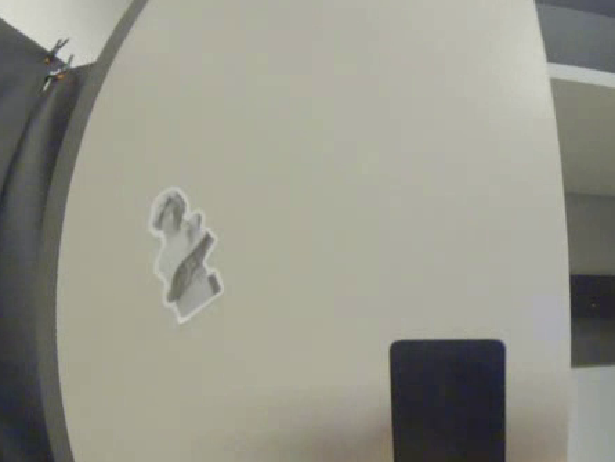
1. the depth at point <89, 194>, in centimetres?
19.7 centimetres
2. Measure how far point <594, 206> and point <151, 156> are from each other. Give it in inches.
18.7 inches
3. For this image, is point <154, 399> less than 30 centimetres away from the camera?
Yes
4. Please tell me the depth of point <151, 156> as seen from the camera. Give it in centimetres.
19.4 centimetres
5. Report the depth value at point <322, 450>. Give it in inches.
5.7 inches
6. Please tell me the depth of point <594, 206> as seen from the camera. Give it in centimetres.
44.3 centimetres
